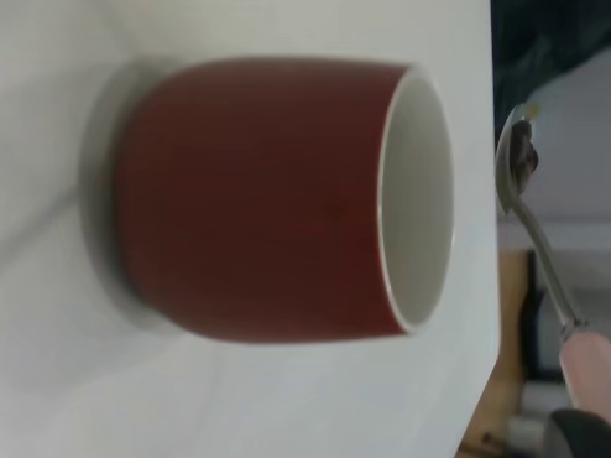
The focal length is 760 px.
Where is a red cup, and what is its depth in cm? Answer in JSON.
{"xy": [280, 198], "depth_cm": 20.4}
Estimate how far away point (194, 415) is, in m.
0.289
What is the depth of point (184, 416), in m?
0.283
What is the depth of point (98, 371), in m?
0.240
